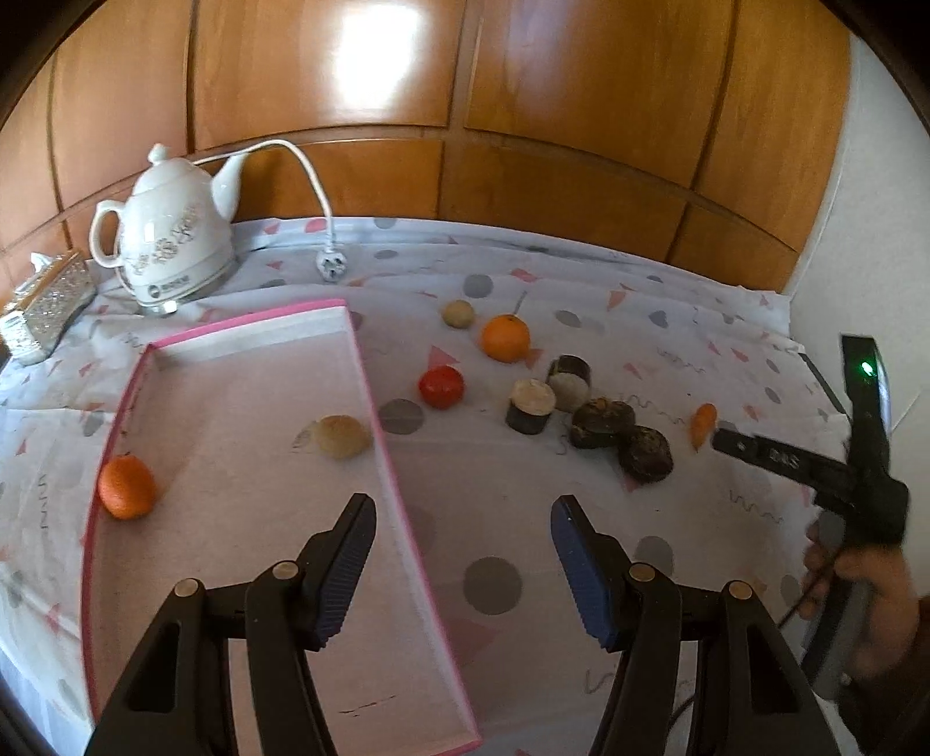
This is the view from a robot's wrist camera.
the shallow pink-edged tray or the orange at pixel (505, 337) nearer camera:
The shallow pink-edged tray.
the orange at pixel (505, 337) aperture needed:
1.5in.
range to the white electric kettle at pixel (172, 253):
10.2in.
